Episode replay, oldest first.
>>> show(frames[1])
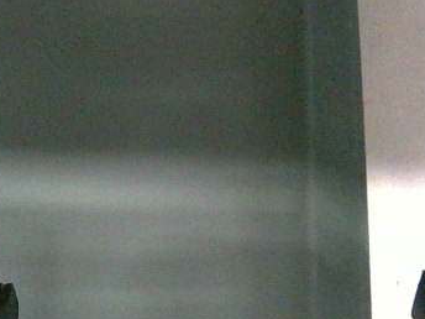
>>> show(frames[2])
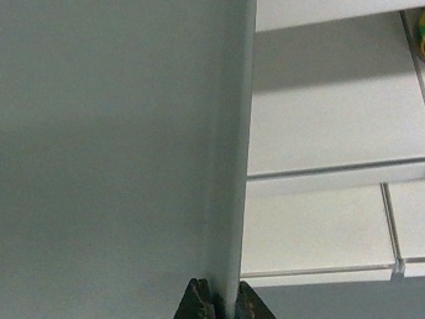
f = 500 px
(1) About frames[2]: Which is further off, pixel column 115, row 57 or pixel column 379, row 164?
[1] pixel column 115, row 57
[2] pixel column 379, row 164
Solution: [2]
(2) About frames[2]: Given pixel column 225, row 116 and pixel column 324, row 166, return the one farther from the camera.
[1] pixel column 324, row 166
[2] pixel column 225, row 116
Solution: [1]
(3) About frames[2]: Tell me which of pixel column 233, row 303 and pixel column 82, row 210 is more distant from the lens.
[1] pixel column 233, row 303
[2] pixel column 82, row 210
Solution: [2]
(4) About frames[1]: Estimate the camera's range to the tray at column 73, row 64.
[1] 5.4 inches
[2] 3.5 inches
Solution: [1]
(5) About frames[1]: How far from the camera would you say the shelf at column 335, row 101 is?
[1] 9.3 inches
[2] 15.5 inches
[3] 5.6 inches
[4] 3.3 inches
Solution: [3]
